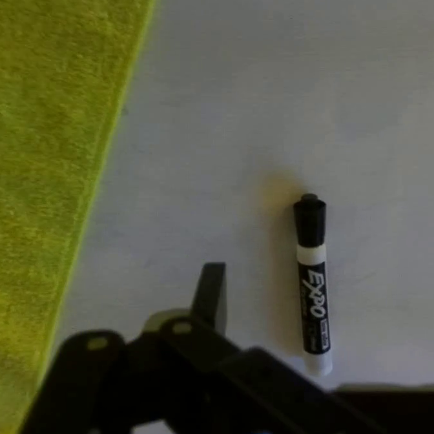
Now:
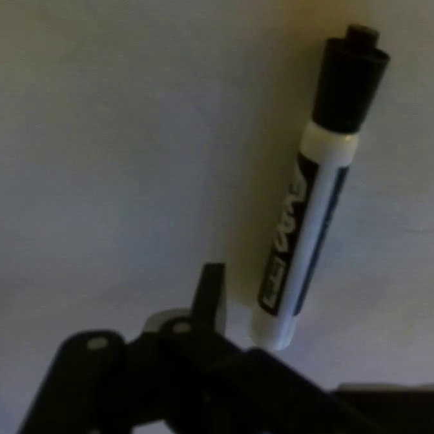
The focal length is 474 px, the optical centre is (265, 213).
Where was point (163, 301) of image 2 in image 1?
hidden
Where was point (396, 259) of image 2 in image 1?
[374, 298]
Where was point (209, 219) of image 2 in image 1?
[260, 315]
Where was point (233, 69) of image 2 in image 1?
[248, 234]
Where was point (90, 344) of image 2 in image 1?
on the gripper
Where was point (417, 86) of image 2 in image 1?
[344, 208]
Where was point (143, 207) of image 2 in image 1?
hidden
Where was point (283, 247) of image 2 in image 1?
[307, 315]
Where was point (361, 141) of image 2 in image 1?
[326, 246]
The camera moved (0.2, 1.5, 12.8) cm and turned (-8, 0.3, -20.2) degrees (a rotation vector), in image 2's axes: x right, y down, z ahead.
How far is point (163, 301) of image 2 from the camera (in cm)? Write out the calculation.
Same point in image 1: hidden, so can't triangulate
Estimated depth ≈ 20.1 cm
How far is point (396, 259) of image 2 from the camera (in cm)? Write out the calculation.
Same point in image 1: (374, 298)
Lens distortion: small
Without the rotation = (374, 298) rotated by (8, -0.3, 20.2) degrees = (345, 263)
Shift in x = 345 - 396 = -51 px
Pixels from centre = 345 - 265 = 80 px
Depth = (focal length * move right - pixels from centre * move ahead) / shift = (474 * 0.2 - 80 * 12.8) / (-51) = (94.8 - 1024) / (-51) = -929.2 / (-51) = 18.2 cm
